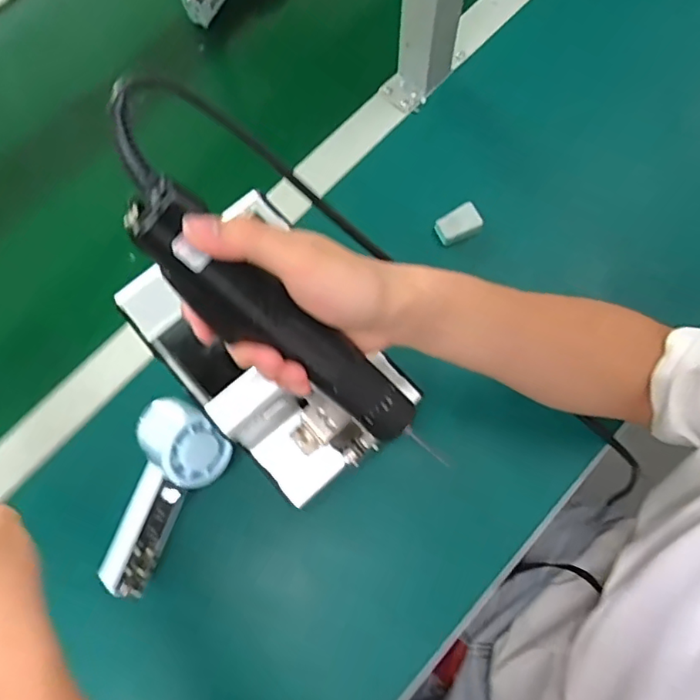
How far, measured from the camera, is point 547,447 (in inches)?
19.38

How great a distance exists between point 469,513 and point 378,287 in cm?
26.7

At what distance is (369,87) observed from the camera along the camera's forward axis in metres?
1.20

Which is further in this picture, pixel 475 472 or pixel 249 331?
pixel 475 472

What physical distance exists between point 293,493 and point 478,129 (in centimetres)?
49.9

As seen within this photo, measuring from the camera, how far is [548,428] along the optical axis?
1.611ft

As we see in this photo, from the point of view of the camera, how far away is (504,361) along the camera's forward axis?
38.8 cm

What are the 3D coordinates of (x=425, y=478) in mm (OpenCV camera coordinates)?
(65, 109, 485)

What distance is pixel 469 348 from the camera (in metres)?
0.37

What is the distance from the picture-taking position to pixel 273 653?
0.47m

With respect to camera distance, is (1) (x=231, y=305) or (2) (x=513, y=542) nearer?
(1) (x=231, y=305)

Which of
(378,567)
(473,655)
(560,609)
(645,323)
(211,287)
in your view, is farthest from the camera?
(473,655)

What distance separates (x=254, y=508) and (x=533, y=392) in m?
0.25

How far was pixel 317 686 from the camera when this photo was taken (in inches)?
18.01

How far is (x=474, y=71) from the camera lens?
2.000 feet

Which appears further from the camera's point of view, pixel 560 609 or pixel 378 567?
pixel 560 609

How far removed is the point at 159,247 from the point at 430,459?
0.987ft

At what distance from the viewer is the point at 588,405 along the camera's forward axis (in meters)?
0.42

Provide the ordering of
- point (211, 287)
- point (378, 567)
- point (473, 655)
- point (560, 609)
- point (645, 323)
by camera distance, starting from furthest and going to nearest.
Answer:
point (473, 655), point (560, 609), point (378, 567), point (645, 323), point (211, 287)

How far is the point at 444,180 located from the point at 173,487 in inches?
19.49

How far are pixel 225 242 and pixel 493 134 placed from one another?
0.54 meters

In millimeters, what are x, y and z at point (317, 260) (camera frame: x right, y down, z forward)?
(-16, -44, 281)

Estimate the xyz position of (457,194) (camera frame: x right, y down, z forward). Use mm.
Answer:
(141, -204, 748)
